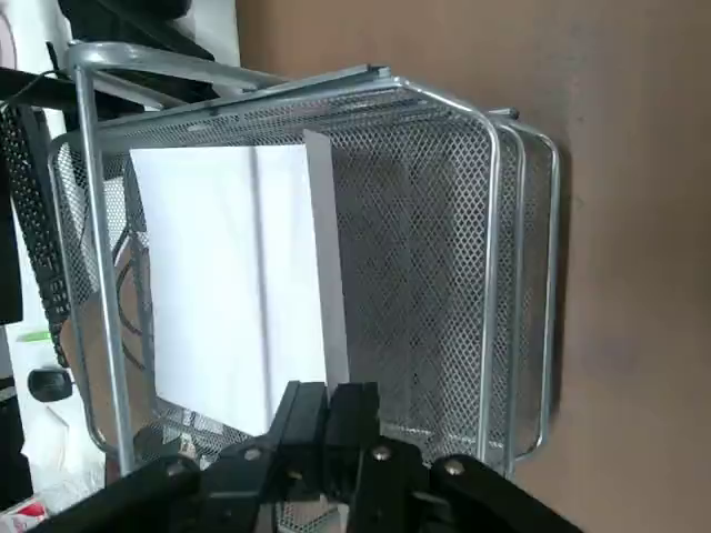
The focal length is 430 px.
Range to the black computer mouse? About 31.0 in
